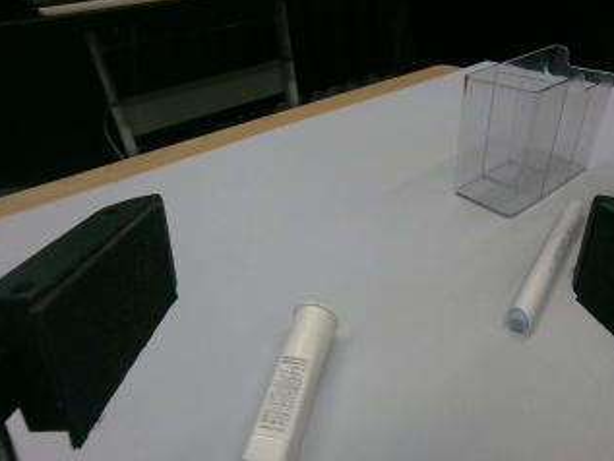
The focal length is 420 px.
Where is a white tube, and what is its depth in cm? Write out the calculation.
Location: (287, 421)
Edge pixels: (272, 378), (312, 393)
Apparent size = √((312 - 272)² + (393 - 378)²) = 43 px
True size ≈ 2.1 cm
Distance from the camera = focal length × true size / apparent size = 420 × 2.1 / 43 = 20.5 cm
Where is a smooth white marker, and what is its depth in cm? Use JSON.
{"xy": [529, 301], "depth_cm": 24.8}
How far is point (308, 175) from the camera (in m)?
0.424
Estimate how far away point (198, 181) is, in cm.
42.9
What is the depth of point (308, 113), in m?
0.620
